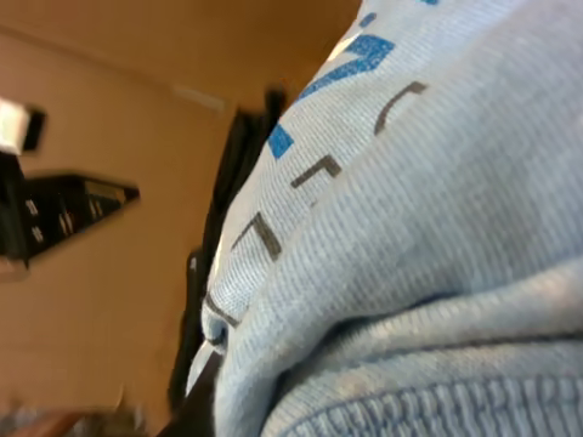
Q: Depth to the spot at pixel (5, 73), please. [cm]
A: 75.3cm.
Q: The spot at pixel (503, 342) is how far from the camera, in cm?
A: 6.8cm.
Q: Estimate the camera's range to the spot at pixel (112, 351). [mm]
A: 868mm.
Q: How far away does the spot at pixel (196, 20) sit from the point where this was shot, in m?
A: 0.581m.
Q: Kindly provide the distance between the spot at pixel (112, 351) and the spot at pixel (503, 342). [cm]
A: 95.5cm.
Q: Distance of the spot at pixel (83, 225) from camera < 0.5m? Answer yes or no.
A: Yes.
